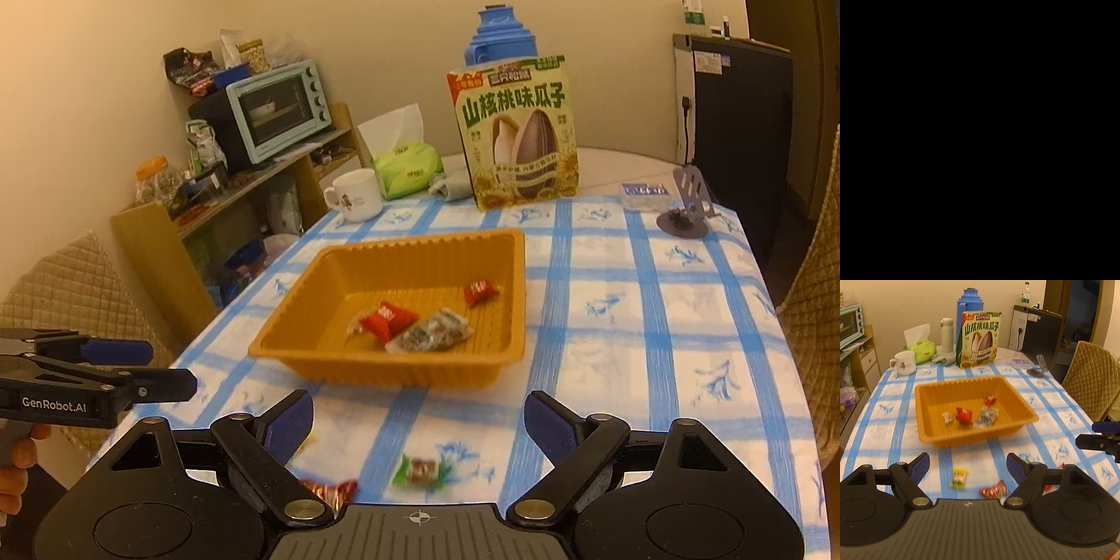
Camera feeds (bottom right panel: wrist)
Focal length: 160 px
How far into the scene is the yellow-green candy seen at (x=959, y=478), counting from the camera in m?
0.298m

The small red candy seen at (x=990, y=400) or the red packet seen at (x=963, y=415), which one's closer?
the red packet

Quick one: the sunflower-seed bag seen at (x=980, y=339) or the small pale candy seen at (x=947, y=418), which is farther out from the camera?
the sunflower-seed bag

